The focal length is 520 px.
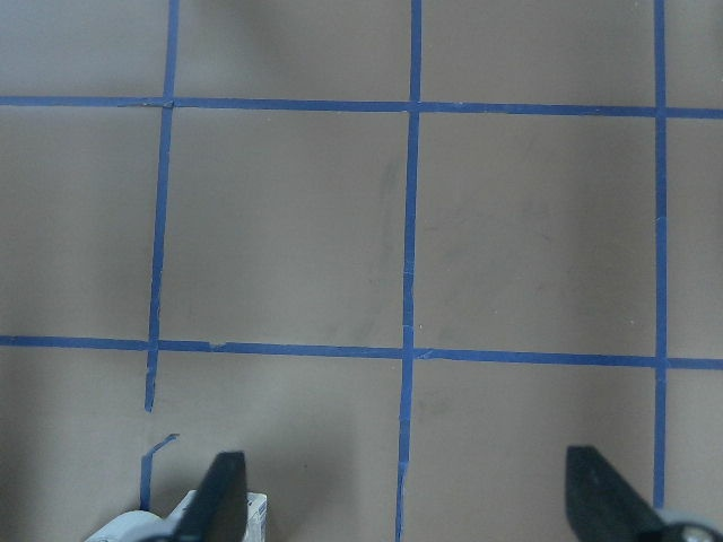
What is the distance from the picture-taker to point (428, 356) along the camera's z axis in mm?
497

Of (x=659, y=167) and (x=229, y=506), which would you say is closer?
(x=229, y=506)

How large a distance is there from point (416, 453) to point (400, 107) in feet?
1.09

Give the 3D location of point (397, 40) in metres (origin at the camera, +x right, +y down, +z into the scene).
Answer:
(0.028, -0.223, 0.512)

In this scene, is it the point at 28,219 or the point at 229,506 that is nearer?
the point at 229,506

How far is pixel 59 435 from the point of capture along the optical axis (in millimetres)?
503

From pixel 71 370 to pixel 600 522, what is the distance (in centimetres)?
51.4

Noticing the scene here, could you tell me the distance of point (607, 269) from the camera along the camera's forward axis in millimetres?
497

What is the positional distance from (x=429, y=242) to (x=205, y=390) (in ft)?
0.85

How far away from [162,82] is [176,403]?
1.032 feet

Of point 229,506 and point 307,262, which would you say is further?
point 307,262

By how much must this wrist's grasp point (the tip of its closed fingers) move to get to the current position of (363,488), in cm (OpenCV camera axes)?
(-1.6, 14.9, 33.3)

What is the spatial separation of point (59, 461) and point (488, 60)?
570 mm

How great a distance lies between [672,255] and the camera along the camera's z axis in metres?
0.49

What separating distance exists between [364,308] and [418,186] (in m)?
0.13

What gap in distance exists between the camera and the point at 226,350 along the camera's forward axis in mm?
502

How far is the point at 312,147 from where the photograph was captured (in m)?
0.51

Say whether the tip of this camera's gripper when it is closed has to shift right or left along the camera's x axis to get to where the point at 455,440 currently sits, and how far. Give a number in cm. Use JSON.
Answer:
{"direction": "right", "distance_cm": 7.2}

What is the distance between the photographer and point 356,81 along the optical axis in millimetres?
511

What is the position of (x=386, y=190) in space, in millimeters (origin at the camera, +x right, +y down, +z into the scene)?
(18, -75, 505)

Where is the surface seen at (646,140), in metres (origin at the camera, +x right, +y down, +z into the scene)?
(0.268, -0.122, 0.501)

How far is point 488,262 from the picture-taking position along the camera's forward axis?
19.68 inches

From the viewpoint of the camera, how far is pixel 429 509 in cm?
49.0

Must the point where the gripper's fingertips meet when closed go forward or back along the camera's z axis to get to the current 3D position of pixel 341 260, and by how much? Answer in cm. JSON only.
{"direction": "forward", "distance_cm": 34.4}

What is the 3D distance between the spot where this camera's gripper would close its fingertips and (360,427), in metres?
0.35
